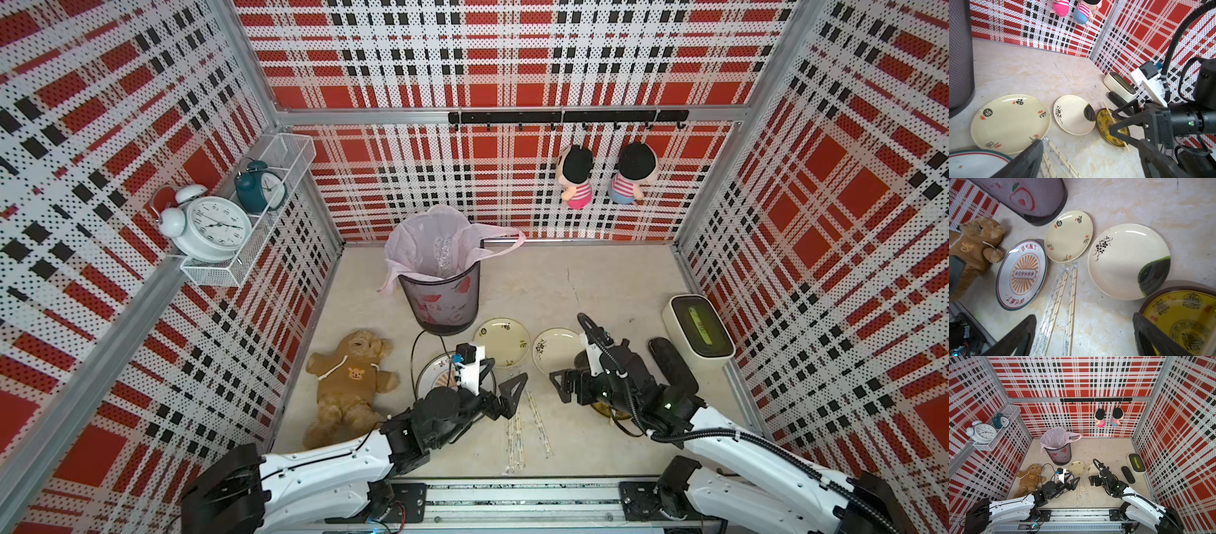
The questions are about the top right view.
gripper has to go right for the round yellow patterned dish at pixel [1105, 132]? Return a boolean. true
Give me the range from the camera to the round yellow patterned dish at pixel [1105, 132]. approx. 35.3 cm
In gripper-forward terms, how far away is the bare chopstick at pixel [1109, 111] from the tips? approx. 26.6 cm
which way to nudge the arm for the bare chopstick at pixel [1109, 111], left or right right
